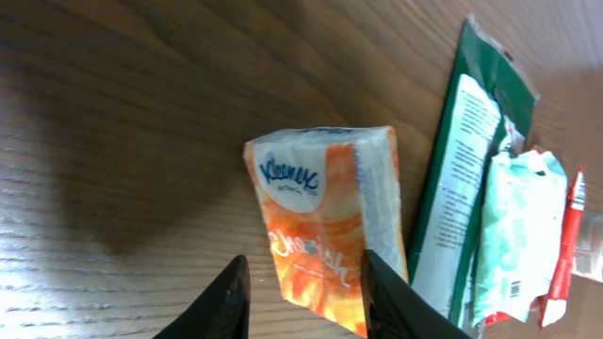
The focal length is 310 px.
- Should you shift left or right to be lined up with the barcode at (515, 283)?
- My answer: right.
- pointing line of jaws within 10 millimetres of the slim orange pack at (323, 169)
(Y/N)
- N
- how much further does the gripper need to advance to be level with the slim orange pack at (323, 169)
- Roughly 1.6 centimetres.
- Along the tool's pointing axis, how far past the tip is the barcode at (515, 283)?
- Roughly 9.9 centimetres.
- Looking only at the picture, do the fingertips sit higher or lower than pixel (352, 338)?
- The fingertips are higher in the picture.
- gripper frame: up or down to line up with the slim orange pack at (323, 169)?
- Go up.
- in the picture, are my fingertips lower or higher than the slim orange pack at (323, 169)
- In the picture, the fingertips appear lower than the slim orange pack at (323, 169).
